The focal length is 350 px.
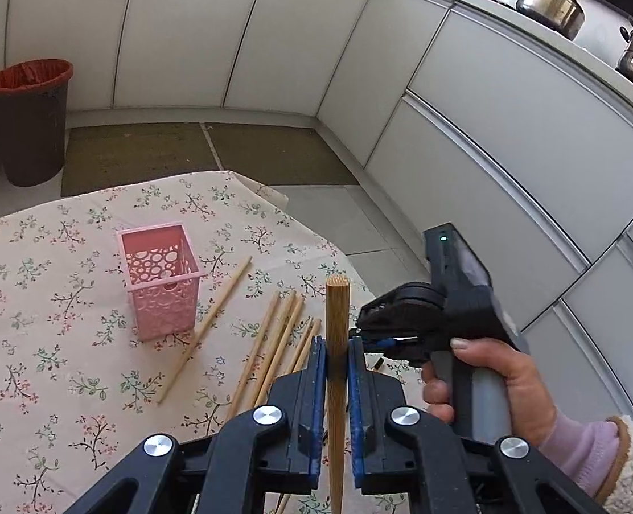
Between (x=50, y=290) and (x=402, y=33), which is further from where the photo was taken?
(x=402, y=33)

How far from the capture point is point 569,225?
2.058 ft

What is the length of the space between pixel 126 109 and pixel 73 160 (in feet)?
0.89

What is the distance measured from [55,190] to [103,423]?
779 millimetres

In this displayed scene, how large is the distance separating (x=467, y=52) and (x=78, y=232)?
3.163 ft

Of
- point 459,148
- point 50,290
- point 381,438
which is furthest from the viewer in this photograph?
point 459,148

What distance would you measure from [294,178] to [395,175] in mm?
334

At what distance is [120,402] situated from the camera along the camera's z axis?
0.963 ft

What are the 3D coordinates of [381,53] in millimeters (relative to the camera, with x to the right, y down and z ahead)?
(209, -688, 1029)

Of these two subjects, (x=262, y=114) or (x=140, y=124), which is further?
(x=262, y=114)

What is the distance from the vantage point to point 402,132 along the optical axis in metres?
1.02

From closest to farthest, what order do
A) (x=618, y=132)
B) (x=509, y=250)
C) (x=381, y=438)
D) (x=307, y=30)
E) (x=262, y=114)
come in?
(x=381, y=438)
(x=618, y=132)
(x=509, y=250)
(x=307, y=30)
(x=262, y=114)

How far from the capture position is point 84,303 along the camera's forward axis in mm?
349

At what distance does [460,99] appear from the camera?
0.82 m

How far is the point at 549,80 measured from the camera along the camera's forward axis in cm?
60.0

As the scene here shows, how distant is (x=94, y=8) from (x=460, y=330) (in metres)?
1.16

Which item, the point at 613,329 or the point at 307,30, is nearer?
the point at 613,329

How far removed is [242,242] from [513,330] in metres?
0.39

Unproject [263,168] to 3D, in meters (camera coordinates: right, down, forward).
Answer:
(-0.177, -0.293, 1.140)

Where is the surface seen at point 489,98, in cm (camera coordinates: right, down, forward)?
(43.0, -40.5, 74.8)

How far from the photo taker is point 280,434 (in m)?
0.08

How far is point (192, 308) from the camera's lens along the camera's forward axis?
0.35 m

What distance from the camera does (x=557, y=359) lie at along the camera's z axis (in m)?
0.67
